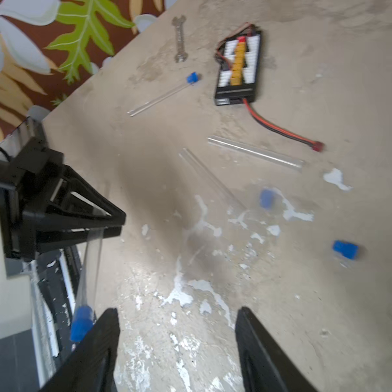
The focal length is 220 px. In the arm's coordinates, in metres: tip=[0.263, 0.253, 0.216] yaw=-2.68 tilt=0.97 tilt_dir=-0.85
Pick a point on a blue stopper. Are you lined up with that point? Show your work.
Blue stopper: at (80, 322)
Spot straight below the gripper: (234, 316)
Offset right in the picture: about -0.093 m
Offset up in the picture: about -0.004 m
Picture right, in the arm's axes = (cos(yaw), sin(yaw)) = (cos(-2.68), sin(-2.68)) = (-0.895, -0.445)
Picture up, in the arm's axes = (-sin(yaw), cos(yaw)) = (0.445, -0.895)
Move = offset right * picture right + offset up * picture up = -0.093 * (-0.895, -0.445) + (-0.004) * (0.445, -0.895) = (0.081, 0.045) m
New position = tip + move = (0.263, 0.253) + (0.081, 0.045) = (0.344, 0.298) m
Length of the move = sqrt(0.081^2 + 0.045^2) = 0.093 m
Lined up (within 0.02 m)? 0.093 >= 0.02, so no
